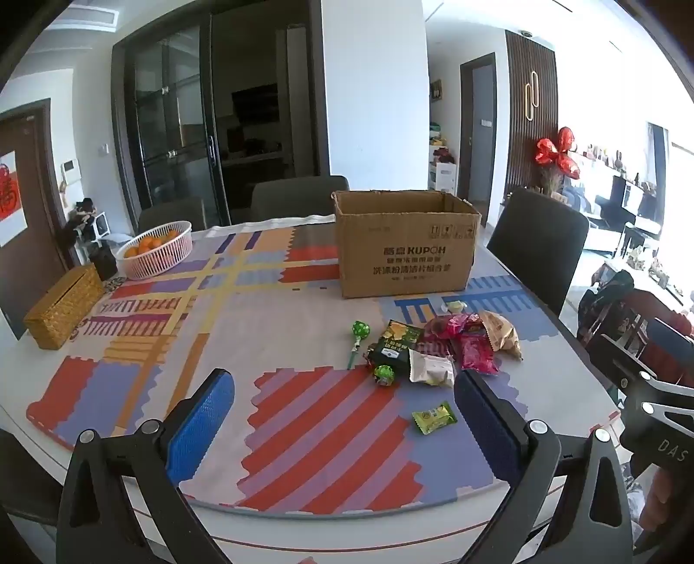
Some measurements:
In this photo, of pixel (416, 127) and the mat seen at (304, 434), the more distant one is pixel (416, 127).
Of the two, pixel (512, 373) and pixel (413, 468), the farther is pixel (512, 373).
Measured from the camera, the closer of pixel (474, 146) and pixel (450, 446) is pixel (450, 446).
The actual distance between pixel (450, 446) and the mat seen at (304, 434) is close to 155 millimetres.
